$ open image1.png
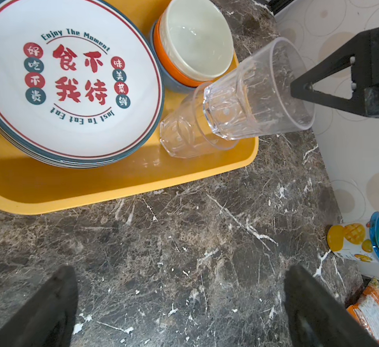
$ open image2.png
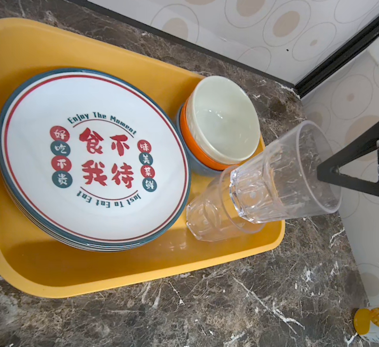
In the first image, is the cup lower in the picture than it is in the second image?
No.
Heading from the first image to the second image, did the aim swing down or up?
Up.
